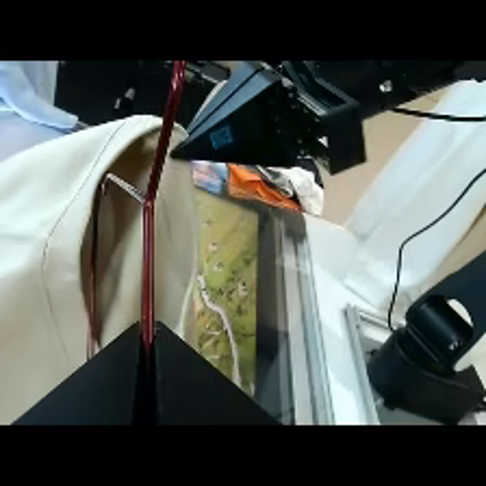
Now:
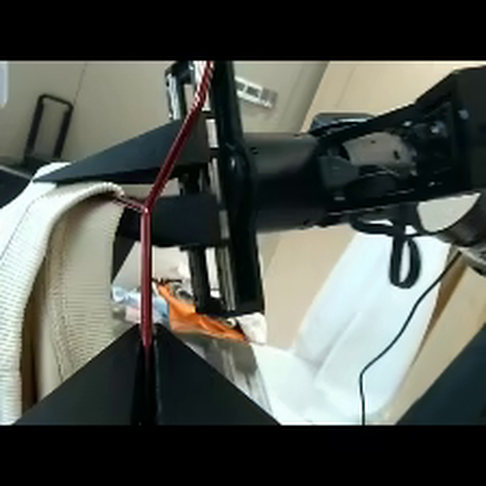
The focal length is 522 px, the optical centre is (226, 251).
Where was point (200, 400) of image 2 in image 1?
on the gripper
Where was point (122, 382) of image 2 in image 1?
on the gripper
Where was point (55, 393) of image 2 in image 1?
on the gripper
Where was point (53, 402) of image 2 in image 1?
on the gripper
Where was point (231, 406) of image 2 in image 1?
on the gripper
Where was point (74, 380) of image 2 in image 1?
on the gripper
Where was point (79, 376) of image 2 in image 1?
on the gripper
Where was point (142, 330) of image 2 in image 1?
on the gripper
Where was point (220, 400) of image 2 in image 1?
on the gripper
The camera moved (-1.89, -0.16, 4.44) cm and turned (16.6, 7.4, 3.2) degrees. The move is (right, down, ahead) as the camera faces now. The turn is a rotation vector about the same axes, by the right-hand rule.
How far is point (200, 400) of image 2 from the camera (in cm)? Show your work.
Same point in image 1: it moves with the camera, so can't triangulate
Depth by eye ≈ 10.8 cm
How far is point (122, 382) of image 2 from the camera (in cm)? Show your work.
Same point in image 1: it moves with the camera, so can't triangulate
Depth by eye ≈ 11.6 cm
